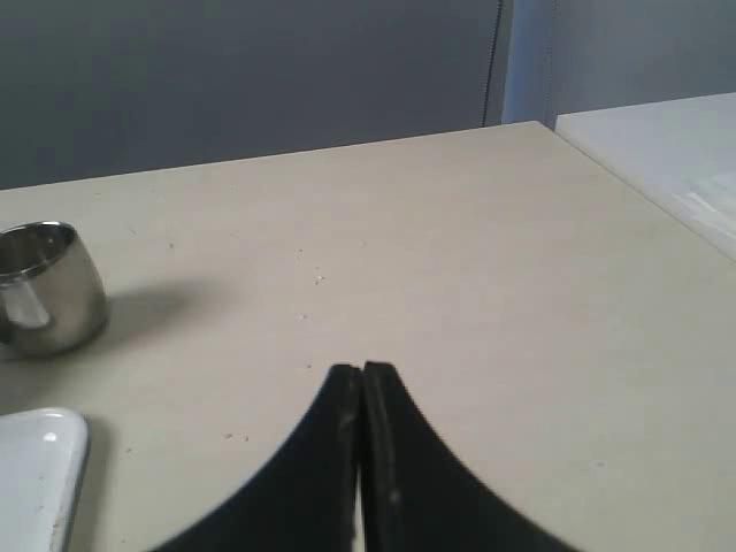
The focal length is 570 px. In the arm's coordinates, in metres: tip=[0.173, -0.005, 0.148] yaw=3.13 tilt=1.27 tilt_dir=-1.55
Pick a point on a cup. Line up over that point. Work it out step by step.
Cup: pixel (45, 288)
Spot straight below the gripper: below the image
Gap right in the image: about -0.214 m
Gap up in the image: about 0.203 m
Image right, in the arm's axes = (cos(yaw), sin(yaw)) = (cos(3.13), sin(3.13)) = (-1.000, 0.012)
Image up, in the arm's axes = (-sin(yaw), cos(yaw)) = (-0.012, -1.000)
Move = gap right * image right + gap up * image up = -0.214 * (-1.000, 0.012) + 0.203 * (-0.012, -1.000) = (0.212, -0.206) m
Goal = tip + move = (0.173, -0.005) + (0.212, -0.206) = (0.385, -0.211) m
Distance to move = sqrt(0.212^2 + (-0.206)^2) = 0.296 m
Lined up to begin with (within 0.02 m)? 0.296 >= 0.02, so no
